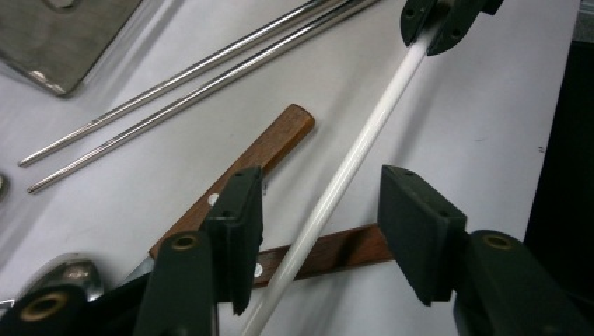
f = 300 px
Say whether the white rod located at column 343, row 182 is located less than 3 inches from the camera that shot this. Answer yes or no.
=> No
From the camera, how far is the steel rods located at column 187, row 74? [inches]
=> 6.8 inches
Give me the depth of the surface at column 331, row 319. [inches]
=> 5.0 inches
What is the distance between the camera and the surface at column 160, row 168? [inches]
=> 6.2 inches
Say the depth of the surface at column 245, row 210. [inches]
=> 3.0 inches
What is the depth value of the surface at column 411, row 189? [inches]
=> 3.2 inches
the depth at the surface at column 576, row 200? [inches]
=> 5.5 inches
nearer the camera? the surface at column 52, row 248 or the surface at column 443, row 238
=> The surface at column 443, row 238
